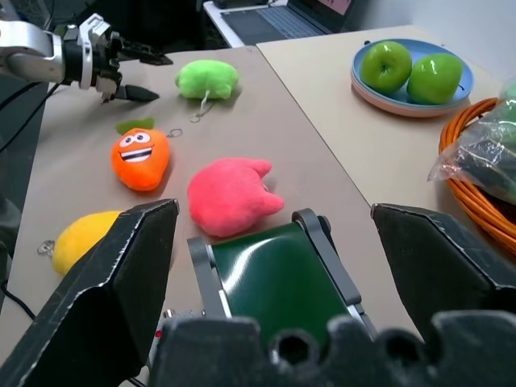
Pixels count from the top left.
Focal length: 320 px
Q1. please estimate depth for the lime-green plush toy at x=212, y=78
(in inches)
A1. around 18.7 in

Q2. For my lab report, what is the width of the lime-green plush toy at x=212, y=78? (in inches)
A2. around 2.2 in

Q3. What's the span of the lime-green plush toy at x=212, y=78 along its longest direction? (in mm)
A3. around 96 mm

